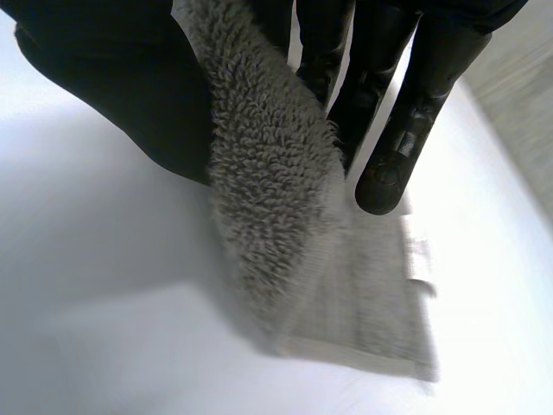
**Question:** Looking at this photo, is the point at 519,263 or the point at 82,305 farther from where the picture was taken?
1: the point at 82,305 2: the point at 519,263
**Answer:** 2

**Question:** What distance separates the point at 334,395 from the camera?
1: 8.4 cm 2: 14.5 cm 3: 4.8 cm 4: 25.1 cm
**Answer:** 2

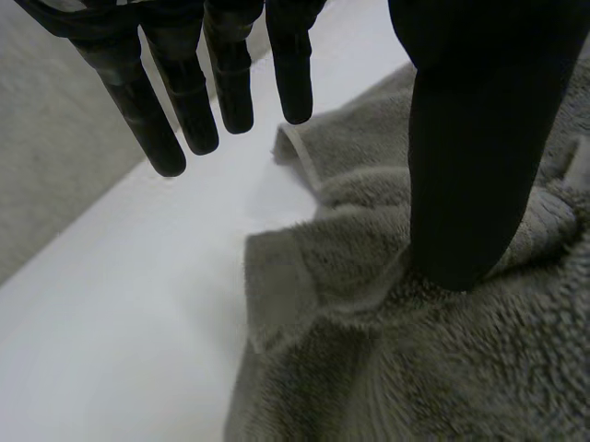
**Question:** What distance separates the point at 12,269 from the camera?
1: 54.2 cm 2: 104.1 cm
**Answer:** 1

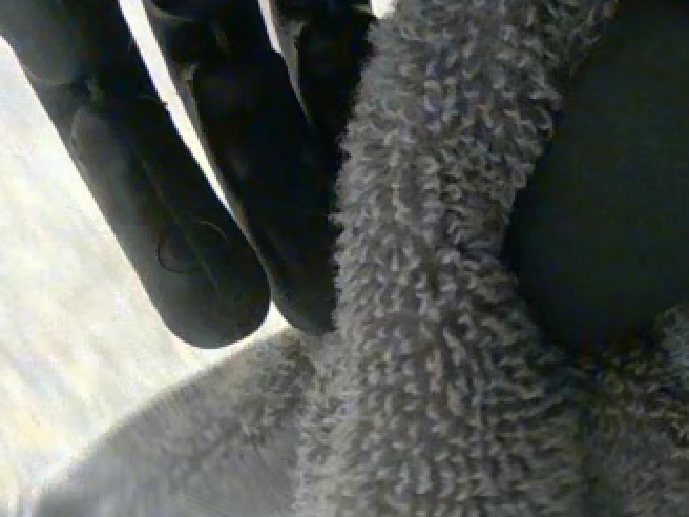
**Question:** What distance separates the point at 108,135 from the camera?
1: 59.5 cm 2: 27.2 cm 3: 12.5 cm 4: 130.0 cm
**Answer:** 3

